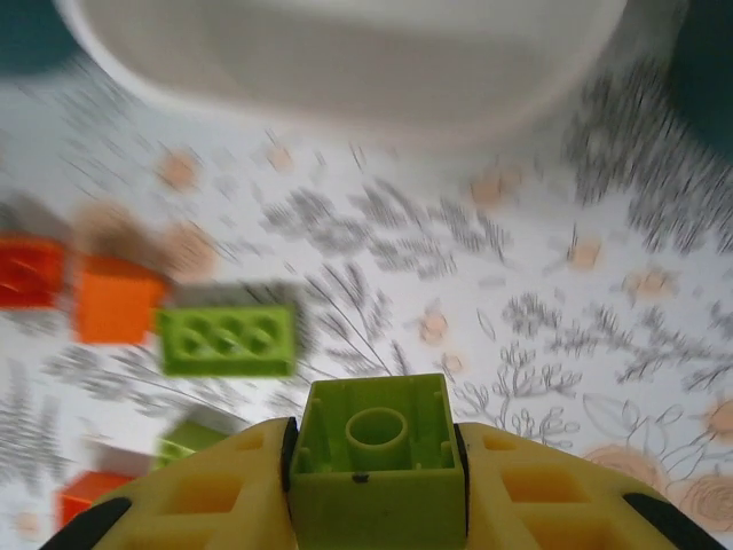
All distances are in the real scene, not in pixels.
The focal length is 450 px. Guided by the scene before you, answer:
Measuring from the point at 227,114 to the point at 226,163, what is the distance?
74 mm

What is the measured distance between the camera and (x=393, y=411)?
0.315 feet

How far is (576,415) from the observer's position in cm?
19.3

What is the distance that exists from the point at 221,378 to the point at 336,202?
10.1 cm

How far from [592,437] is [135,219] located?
0.229 meters

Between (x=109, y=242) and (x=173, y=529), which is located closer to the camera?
(x=173, y=529)

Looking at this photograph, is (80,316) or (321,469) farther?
(80,316)

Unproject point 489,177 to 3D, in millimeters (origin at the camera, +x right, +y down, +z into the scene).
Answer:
(49, -40, 183)

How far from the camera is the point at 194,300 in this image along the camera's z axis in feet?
0.692

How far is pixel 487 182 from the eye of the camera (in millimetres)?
184

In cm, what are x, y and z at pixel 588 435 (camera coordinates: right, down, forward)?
(9.5, 7.0, 19.3)

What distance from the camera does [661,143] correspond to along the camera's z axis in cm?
17.2

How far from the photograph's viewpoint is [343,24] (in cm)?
18.0

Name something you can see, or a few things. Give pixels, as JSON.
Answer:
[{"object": "lime lego", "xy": [376, 441]}]

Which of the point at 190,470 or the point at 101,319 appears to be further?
the point at 101,319

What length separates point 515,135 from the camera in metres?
0.179

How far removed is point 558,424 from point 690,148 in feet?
0.406

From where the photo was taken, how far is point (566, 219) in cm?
18.1
